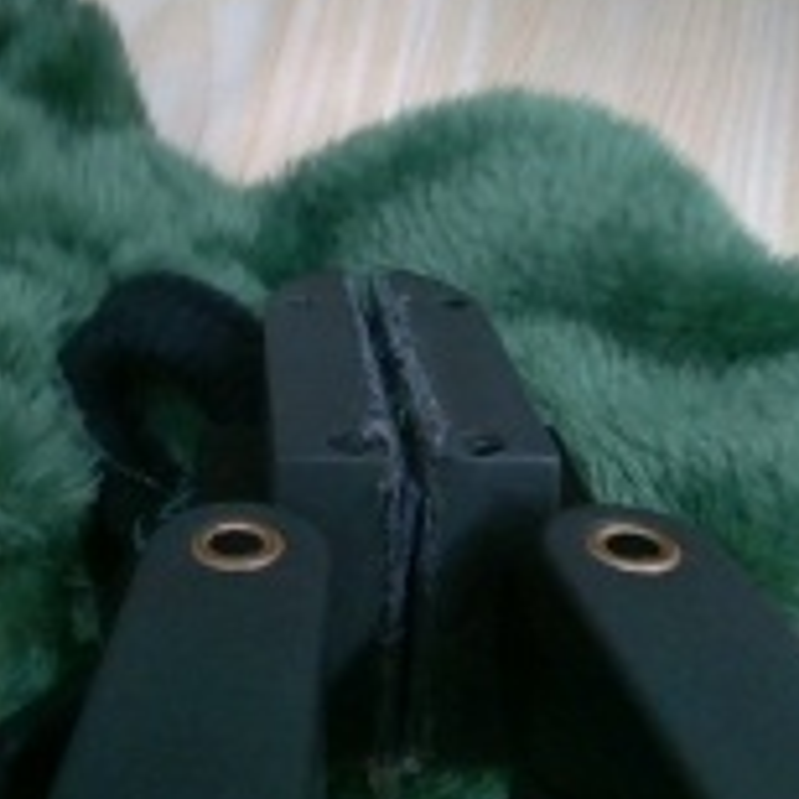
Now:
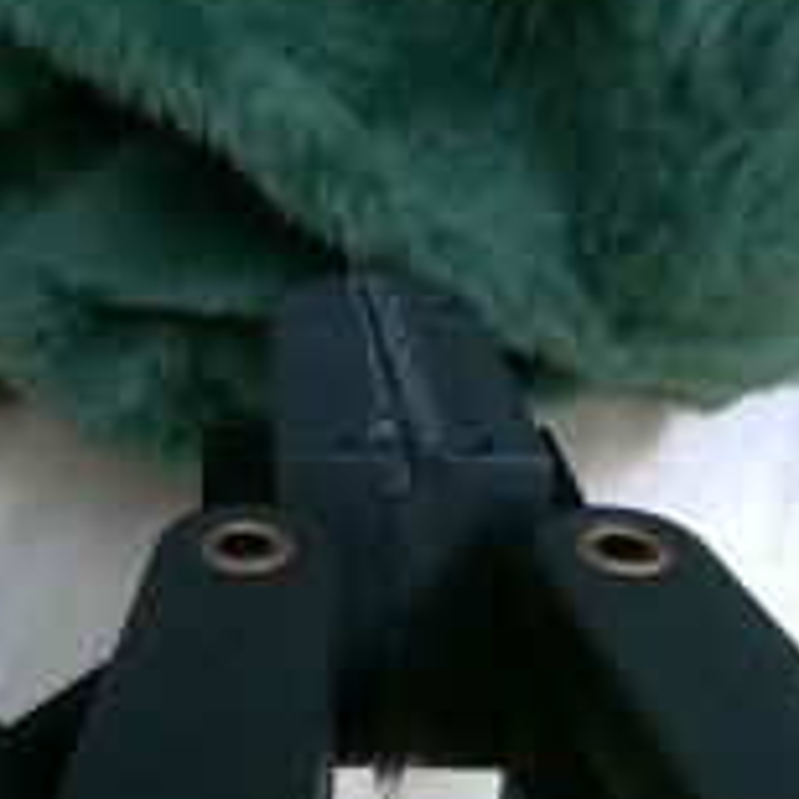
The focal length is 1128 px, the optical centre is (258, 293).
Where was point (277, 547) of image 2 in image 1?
on the gripper
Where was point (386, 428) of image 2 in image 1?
on the gripper
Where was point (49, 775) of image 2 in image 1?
on the gripper
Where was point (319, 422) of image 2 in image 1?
on the gripper
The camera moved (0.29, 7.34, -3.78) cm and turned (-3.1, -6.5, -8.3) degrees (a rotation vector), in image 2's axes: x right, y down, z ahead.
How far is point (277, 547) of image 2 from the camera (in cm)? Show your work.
Match in image 1: it moves with the camera, so can't triangulate
Depth by eye ≈ 7.2 cm
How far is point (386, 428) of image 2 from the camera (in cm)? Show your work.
Match in image 1: it moves with the camera, so can't triangulate
Depth by eye ≈ 8.1 cm
